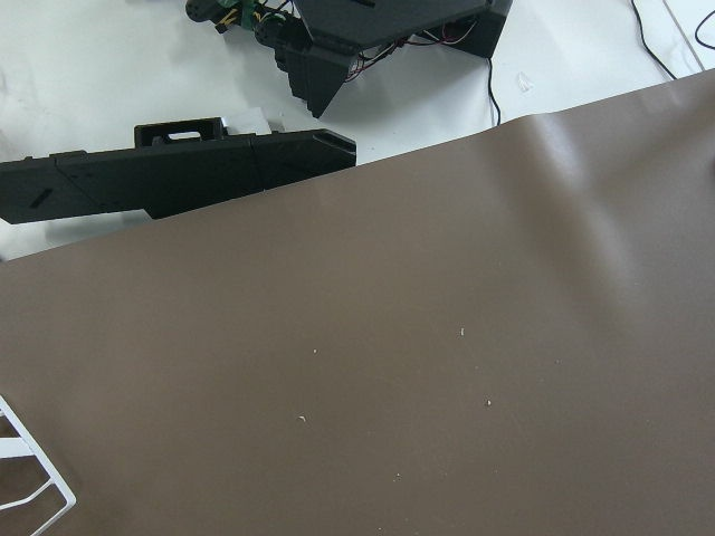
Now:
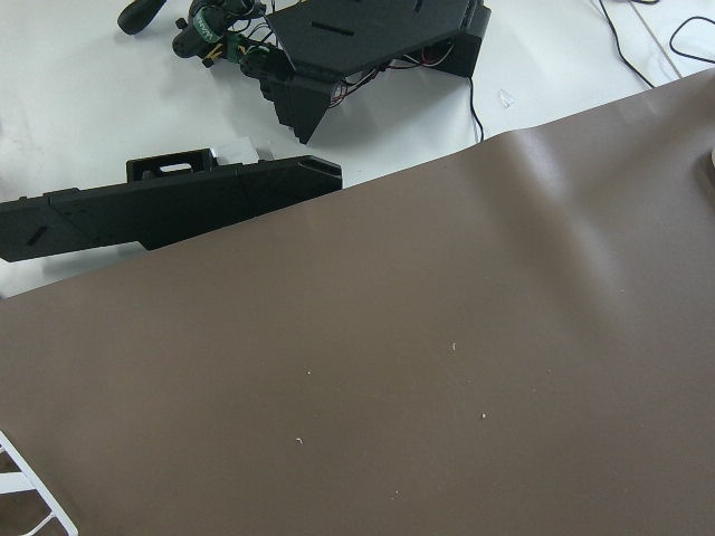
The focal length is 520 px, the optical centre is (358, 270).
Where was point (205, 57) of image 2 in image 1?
[218, 22]
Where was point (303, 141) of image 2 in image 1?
[316, 115]
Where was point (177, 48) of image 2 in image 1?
[190, 11]
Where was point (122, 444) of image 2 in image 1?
[122, 414]
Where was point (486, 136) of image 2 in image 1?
[503, 120]
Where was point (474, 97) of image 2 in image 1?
[492, 79]
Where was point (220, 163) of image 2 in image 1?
[231, 133]
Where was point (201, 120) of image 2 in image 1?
[212, 87]
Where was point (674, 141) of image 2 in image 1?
[696, 134]
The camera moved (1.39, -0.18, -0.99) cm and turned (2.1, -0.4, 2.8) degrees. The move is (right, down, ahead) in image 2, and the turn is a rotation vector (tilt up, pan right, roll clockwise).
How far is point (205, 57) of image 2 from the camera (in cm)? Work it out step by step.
In image 1: (218, 22)
Lens distortion: small
Without the rotation = (218, 22) rotated by (-2.1, 0.4, -2.8) degrees = (213, 52)
Parallax in x = 213 - 205 = 8 px, too small to triangulate
Depth by eye ≈ 71.4 cm
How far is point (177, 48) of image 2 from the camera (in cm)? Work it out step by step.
In image 1: (190, 11)
Lens distortion: small
Without the rotation = (190, 11) rotated by (-2.1, 0.4, -2.8) degrees = (185, 43)
Parallax in x = 185 - 177 = 8 px, too small to triangulate
Depth by eye ≈ 67.8 cm
